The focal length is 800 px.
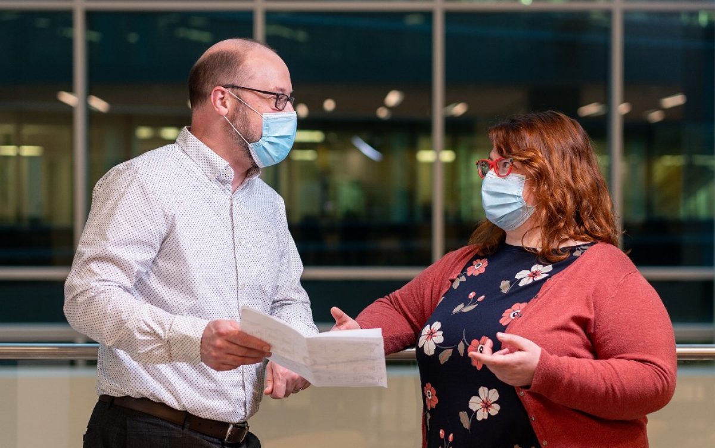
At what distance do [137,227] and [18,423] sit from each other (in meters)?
1.42

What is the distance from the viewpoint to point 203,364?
2035 millimetres

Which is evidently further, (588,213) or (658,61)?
(658,61)

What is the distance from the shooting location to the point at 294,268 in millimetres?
2393

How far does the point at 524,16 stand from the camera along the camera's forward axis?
24.5 ft

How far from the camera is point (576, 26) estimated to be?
7.45 m

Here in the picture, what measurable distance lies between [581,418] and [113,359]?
1169 mm

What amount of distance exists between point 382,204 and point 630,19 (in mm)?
2941

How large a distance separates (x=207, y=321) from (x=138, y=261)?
0.75ft

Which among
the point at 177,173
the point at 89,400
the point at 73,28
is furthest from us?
the point at 73,28

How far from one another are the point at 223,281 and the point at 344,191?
231 inches

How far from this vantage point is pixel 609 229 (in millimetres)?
2094

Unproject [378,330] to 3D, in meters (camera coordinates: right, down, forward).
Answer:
(0.05, 0.24, 1.81)

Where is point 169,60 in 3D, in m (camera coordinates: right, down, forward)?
(-1.79, -1.55, 7.58)

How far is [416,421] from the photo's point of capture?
2881 mm

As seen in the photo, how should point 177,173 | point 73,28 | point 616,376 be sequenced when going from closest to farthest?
point 616,376
point 177,173
point 73,28

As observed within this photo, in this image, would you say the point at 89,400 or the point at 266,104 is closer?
the point at 266,104

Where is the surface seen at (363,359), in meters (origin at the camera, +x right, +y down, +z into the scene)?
(0.01, 0.31, 1.81)

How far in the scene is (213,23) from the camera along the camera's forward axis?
7359mm

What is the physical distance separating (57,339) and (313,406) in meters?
5.19

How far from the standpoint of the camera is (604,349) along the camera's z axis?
187 cm

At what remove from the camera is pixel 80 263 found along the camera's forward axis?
6.27 ft

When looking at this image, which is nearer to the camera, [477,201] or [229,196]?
[229,196]
